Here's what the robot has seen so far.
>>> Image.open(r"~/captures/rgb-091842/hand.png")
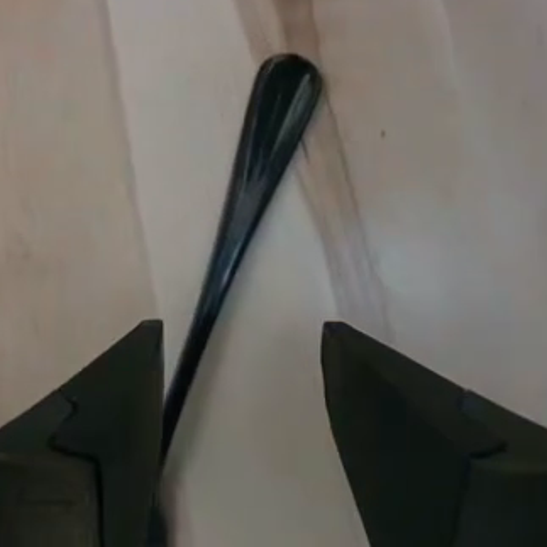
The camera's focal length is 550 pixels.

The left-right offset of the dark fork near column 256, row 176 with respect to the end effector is 5 millimetres to the right.
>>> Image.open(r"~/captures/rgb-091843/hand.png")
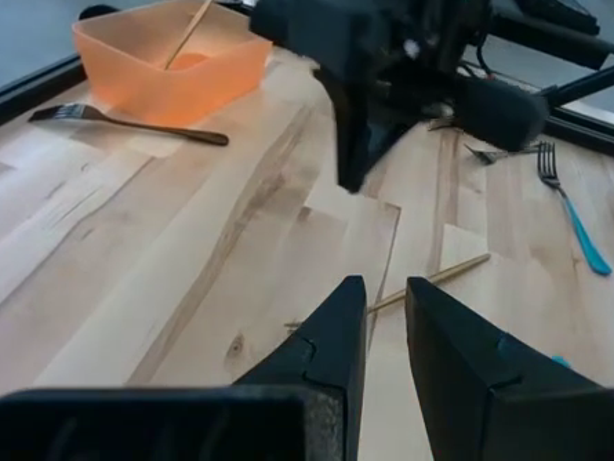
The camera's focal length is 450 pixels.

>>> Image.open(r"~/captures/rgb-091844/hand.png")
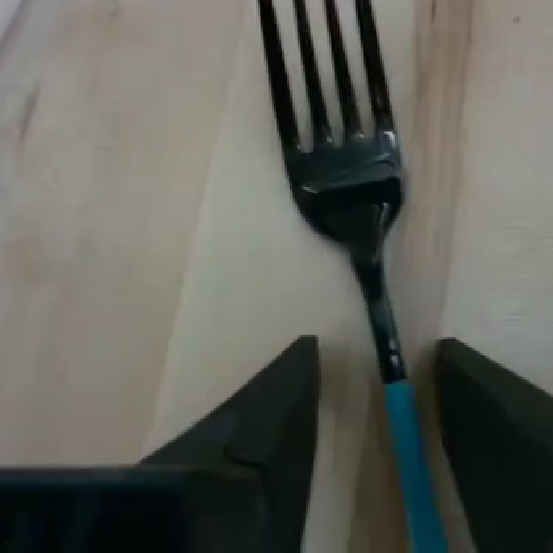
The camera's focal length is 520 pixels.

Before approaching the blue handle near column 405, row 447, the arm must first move 2 millimetres to the right and 2 millimetres down.
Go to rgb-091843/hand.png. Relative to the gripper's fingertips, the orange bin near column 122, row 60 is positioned 216 millimetres to the left, 52 millimetres up and 332 millimetres forward.
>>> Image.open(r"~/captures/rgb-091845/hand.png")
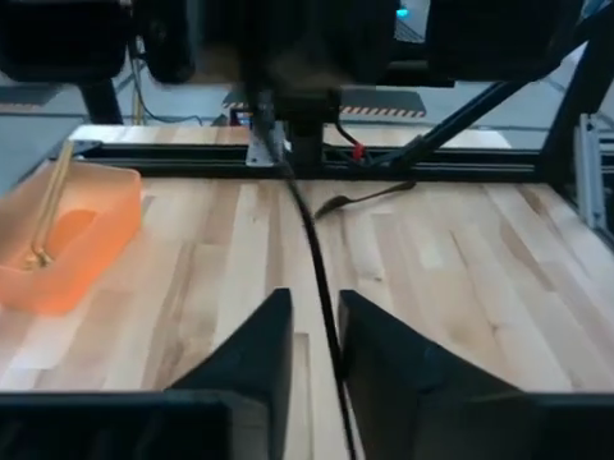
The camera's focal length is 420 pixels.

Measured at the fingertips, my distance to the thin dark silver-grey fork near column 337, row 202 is 447 millimetres.
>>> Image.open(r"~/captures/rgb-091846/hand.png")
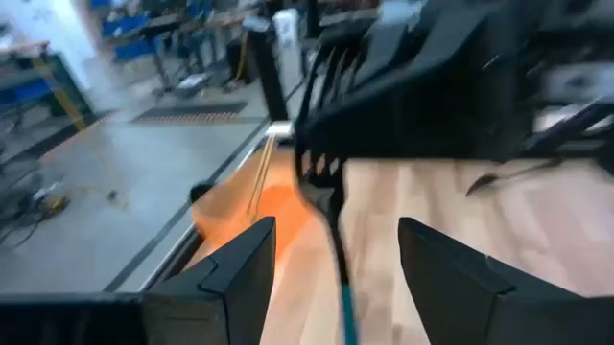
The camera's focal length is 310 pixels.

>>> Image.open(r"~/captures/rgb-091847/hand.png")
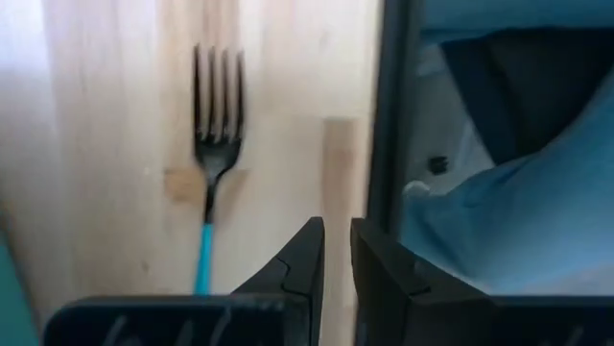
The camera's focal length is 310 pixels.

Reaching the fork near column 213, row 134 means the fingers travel 55 millimetres to the left, 24 millimetres up and 45 millimetres forward.
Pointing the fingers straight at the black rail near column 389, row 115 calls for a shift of 30 millimetres to the right and 31 millimetres up.
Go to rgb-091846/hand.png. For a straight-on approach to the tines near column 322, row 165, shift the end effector 6 millimetres to the left and 20 millimetres up.
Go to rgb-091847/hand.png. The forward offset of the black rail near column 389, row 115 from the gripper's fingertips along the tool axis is 59 millimetres.
